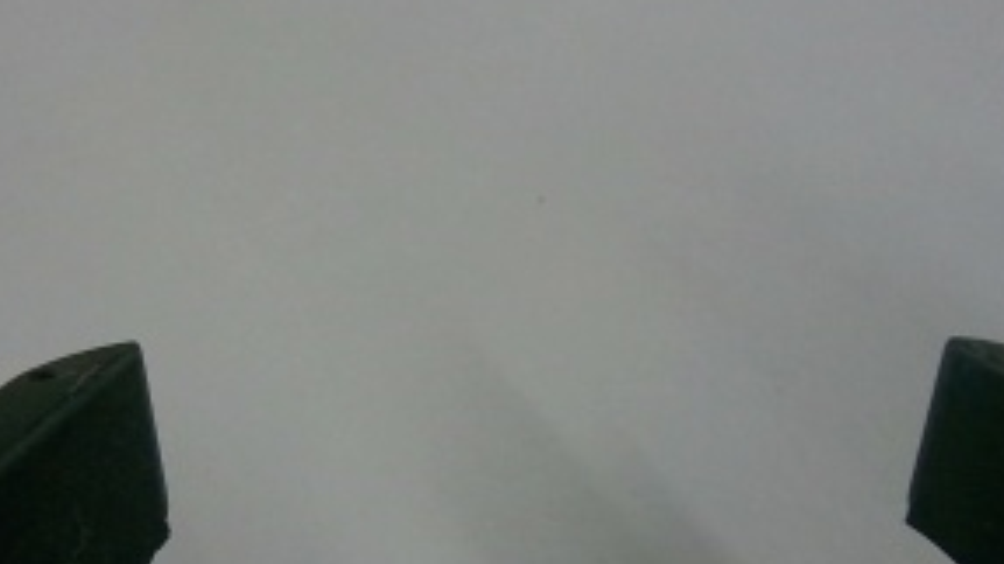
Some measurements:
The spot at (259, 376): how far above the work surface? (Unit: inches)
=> It's 0.0 inches up.
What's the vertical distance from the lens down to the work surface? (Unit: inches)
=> The camera is at 5.8 inches.
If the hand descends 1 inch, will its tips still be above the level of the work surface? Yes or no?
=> Yes.
